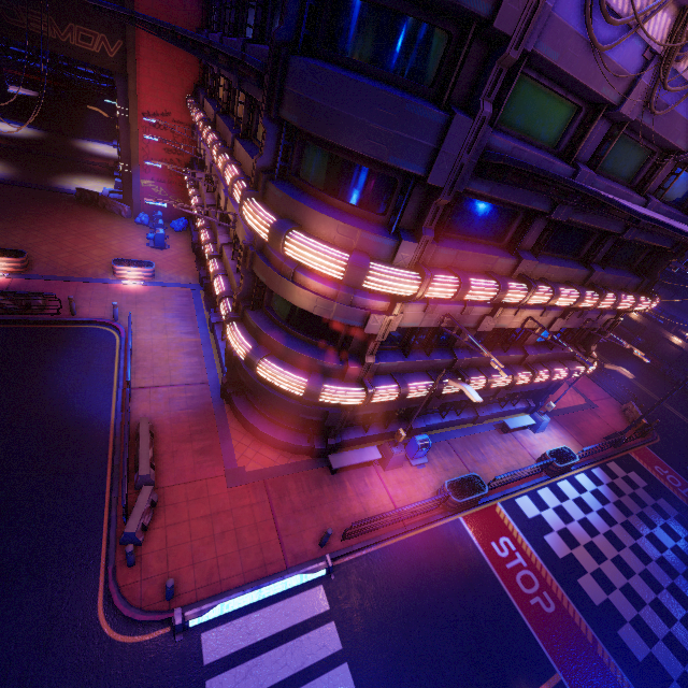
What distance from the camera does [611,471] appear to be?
21078 mm

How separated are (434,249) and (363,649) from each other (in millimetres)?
12355

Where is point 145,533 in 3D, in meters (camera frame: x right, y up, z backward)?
(-6.33, -6.06, -10.98)

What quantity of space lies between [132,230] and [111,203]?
3.47m

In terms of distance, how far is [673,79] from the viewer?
29.3 feet

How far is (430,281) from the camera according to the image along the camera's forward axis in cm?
977

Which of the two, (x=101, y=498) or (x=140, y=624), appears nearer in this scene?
(x=140, y=624)

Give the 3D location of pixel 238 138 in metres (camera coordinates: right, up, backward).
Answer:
(-4.24, 8.24, -13.77)

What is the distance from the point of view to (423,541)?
13.8 meters

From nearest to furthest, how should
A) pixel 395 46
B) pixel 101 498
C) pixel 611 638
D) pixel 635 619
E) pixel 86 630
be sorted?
pixel 395 46
pixel 86 630
pixel 101 498
pixel 611 638
pixel 635 619

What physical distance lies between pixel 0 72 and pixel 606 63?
62396 mm

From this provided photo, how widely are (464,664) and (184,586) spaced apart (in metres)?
9.18

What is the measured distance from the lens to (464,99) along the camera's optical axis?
804 cm

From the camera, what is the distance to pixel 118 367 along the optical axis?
1597 cm

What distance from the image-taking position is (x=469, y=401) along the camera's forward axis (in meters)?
18.6

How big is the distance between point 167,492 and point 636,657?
1835 centimetres

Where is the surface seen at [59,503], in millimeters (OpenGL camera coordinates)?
(-9157, -5141, -11078)

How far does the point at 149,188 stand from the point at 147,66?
777 cm

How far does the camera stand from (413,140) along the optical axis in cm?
803

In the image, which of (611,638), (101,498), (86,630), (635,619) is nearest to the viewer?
(86,630)

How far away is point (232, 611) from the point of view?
10.2 metres

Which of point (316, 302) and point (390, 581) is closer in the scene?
point (316, 302)

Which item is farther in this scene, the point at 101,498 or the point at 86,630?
the point at 101,498
